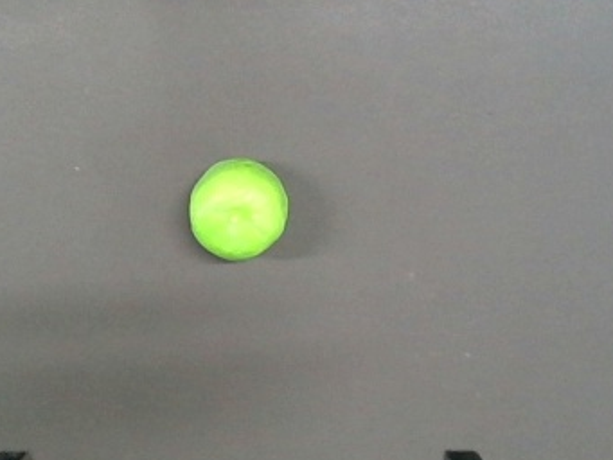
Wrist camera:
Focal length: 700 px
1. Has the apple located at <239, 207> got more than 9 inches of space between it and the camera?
Yes
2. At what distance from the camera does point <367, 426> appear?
About 24.5 inches
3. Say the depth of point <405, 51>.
About 22.0 inches
